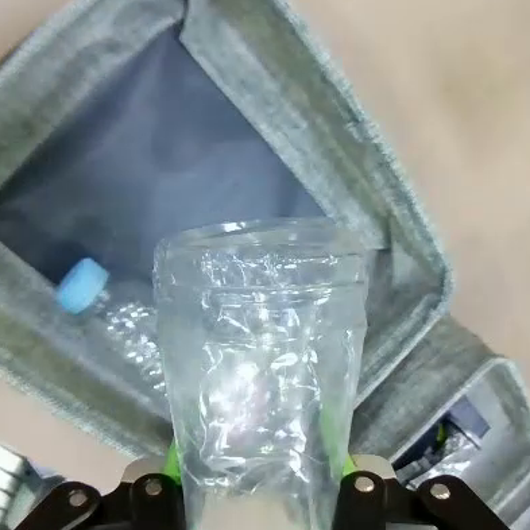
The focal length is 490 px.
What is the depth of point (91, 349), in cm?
31.4
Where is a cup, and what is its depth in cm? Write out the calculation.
Position in the image: (256, 402)
Edge pixels: (170, 412), (352, 404)
Apparent span = sqrt((352 - 170)**2 + (412 - 404)**2) = 182 px
Real span ~ 4.2 cm
Depth = focal length * real span / apparent span = 490 * 4.2 / 182 = 11.3 cm
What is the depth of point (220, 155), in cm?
29.5
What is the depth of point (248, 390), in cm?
10.5
